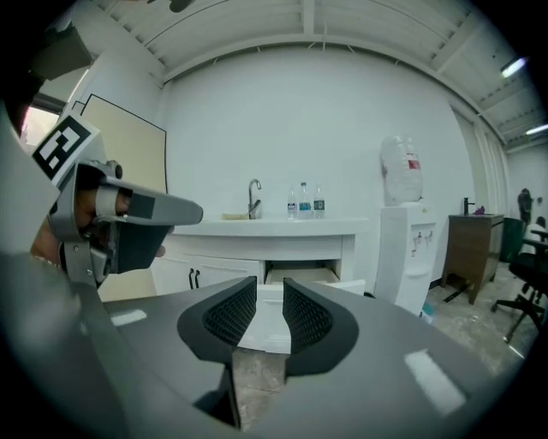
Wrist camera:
| depth at the surface at (156, 173) | 38 inches |
| depth at the surface at (200, 151) | 39 inches |
| depth at the surface at (223, 144) | 37 inches |
| depth at the surface at (355, 275) | 32 inches |
| depth at the surface at (381, 215) | 30 inches |
